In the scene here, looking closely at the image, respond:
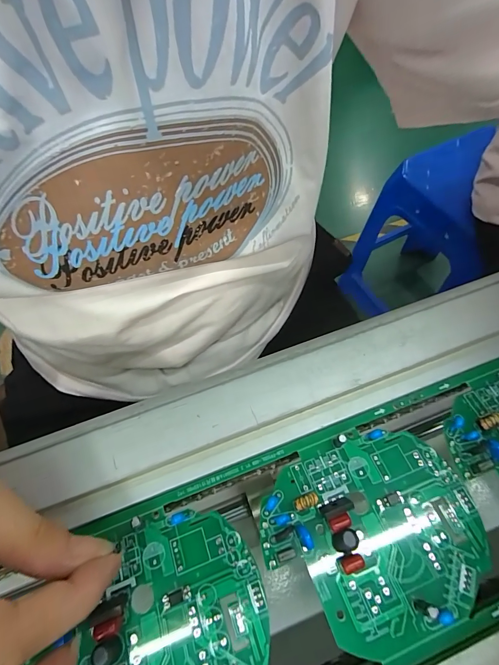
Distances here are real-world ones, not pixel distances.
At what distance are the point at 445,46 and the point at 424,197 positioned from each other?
576 mm

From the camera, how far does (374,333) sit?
0.666ft

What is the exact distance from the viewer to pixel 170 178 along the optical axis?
17.2 centimetres

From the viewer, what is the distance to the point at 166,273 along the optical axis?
0.226m

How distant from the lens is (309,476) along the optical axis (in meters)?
0.176

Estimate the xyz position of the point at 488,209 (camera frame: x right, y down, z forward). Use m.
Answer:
(0.377, -0.194, 0.559)

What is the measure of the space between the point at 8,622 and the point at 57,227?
0.167 metres

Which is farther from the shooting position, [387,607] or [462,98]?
[462,98]

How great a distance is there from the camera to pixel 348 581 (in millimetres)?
153

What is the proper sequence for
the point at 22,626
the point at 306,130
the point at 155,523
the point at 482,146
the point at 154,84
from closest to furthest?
the point at 22,626 < the point at 154,84 < the point at 155,523 < the point at 306,130 < the point at 482,146

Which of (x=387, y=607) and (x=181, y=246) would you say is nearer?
(x=387, y=607)

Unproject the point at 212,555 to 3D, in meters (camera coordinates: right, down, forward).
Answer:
(-0.017, 0.101, 0.160)

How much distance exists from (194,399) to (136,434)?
0.034 metres

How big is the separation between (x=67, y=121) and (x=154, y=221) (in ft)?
0.186

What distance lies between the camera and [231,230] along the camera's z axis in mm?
221

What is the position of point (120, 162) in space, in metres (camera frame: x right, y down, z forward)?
(-0.062, -0.081, 0.165)

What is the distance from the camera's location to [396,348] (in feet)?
0.651

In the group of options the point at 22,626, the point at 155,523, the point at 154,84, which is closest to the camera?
the point at 22,626

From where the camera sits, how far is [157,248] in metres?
0.203

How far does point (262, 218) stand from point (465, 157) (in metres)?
0.585

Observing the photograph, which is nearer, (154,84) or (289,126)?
(154,84)

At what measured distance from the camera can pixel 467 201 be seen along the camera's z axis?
2.030 feet

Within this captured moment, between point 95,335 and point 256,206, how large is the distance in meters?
0.142
